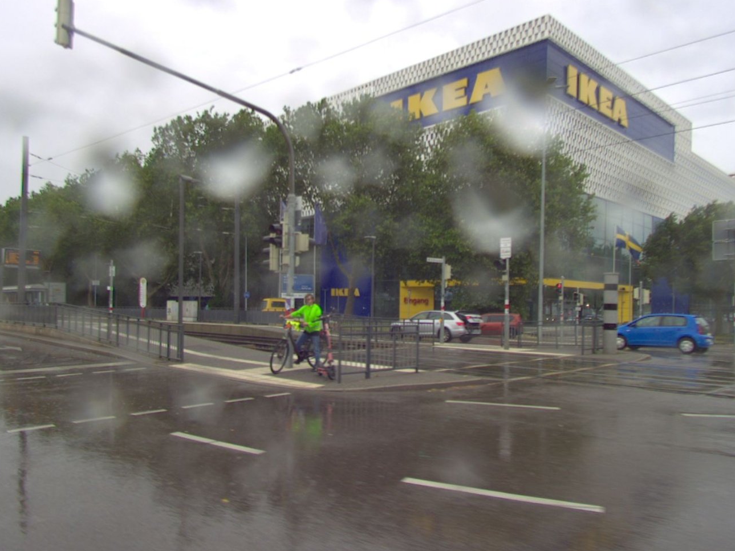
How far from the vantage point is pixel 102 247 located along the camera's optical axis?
64222mm

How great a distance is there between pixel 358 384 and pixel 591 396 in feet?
12.5

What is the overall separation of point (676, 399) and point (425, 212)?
39.9 metres

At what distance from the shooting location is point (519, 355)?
58.2ft

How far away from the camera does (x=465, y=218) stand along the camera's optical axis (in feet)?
136

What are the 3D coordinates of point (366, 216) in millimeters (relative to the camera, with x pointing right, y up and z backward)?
(-131, 4917, -48920)

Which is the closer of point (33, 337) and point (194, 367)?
point (194, 367)

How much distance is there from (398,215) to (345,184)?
210 inches

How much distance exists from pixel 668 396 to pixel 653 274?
4619 centimetres

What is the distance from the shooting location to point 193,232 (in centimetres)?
4963

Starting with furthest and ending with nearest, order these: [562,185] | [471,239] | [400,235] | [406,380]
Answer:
[400,235] → [562,185] → [471,239] → [406,380]

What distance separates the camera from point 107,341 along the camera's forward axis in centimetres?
1690

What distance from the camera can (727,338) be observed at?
68.5ft

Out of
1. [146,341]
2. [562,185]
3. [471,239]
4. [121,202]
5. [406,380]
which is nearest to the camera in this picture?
[406,380]

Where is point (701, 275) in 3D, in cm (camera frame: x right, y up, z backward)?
(2703, -3, -4790)

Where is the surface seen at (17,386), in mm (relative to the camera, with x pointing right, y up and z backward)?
(-6552, -2020, -10238)

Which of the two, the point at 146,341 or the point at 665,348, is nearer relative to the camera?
the point at 146,341

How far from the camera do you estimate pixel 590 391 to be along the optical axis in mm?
9560

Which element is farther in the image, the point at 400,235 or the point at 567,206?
the point at 400,235

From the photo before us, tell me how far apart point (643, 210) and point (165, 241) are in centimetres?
6376

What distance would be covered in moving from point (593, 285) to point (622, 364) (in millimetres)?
57861

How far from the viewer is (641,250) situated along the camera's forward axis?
178 ft

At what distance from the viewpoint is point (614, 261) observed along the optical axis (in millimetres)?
55079
